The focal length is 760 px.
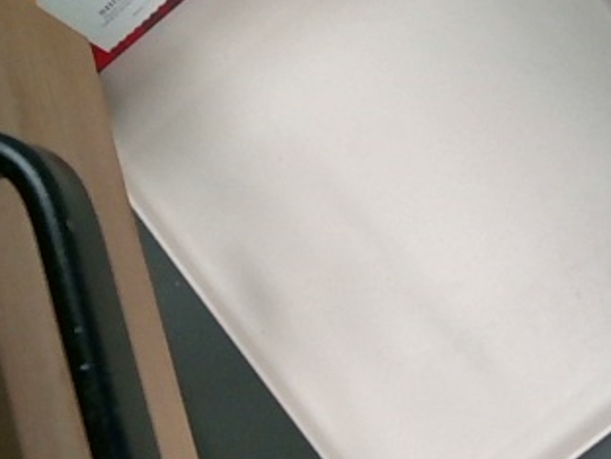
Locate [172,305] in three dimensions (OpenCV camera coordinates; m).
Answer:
(-0.070, 0.041, 0.420)

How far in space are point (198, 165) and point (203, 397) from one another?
125 mm

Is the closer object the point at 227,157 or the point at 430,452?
the point at 430,452

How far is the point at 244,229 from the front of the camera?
41.1 centimetres

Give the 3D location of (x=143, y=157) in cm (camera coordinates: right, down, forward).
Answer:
(-8.6, -3.9, 42.5)

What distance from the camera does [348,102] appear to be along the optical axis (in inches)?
15.82

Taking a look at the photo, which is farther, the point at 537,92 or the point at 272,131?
the point at 272,131

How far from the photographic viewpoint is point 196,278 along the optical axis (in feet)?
1.36

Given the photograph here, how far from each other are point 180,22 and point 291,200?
114 millimetres

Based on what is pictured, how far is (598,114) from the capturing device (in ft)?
1.22

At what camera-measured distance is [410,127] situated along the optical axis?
394 mm

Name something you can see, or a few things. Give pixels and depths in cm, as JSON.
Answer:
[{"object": "handle", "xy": [81, 303], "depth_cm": 13.2}]

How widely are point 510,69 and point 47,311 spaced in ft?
0.90

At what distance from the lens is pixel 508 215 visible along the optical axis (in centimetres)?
38.0

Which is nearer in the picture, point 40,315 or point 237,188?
point 40,315

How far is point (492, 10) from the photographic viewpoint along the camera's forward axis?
1.270 ft

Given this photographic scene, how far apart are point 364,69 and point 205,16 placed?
91 mm

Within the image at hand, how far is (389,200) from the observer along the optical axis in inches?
15.52
